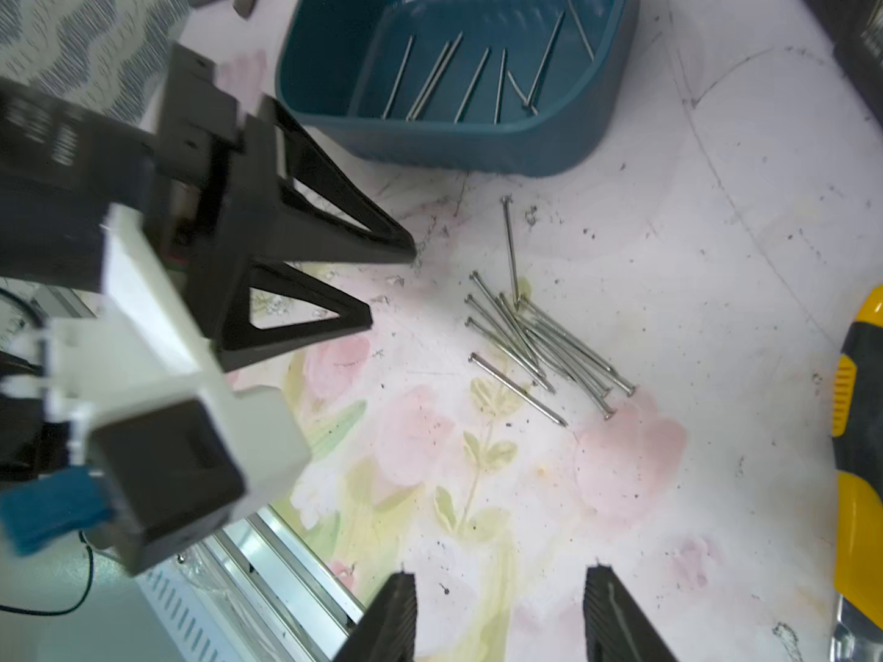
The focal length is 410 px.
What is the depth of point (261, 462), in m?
0.12
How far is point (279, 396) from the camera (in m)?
0.13
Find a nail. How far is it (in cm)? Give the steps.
Location: (474, 357)
Edges: (470, 355), (566, 425)
Size in the image = √((566 − 470)² + (425 − 355)²) = 119 px
Real size ≈ 7.5 cm
Distance = focal length × real size / size in the image = 410 × 7.5 / 119 = 25.8 cm
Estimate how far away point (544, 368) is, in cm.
25.3
